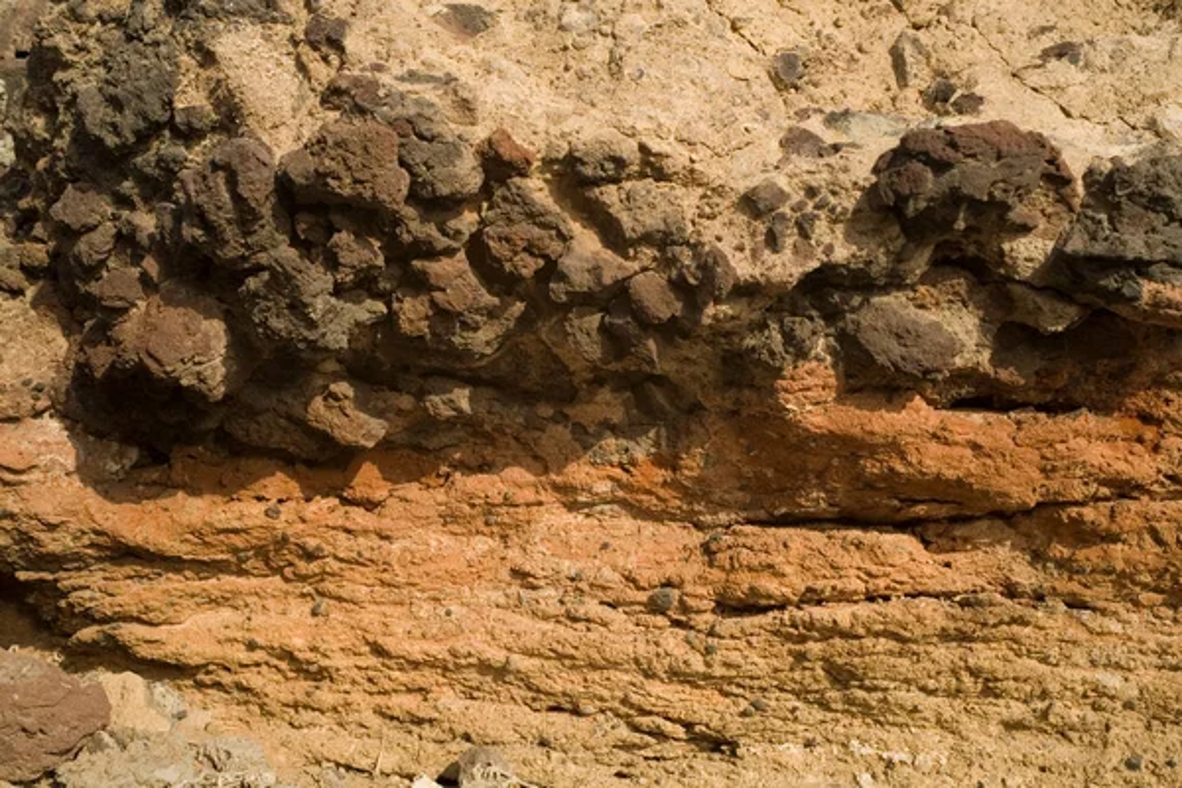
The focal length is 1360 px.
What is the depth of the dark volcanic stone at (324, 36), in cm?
275.8
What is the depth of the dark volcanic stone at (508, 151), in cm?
263.9
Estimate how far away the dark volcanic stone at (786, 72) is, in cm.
285.5
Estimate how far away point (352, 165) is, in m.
2.568
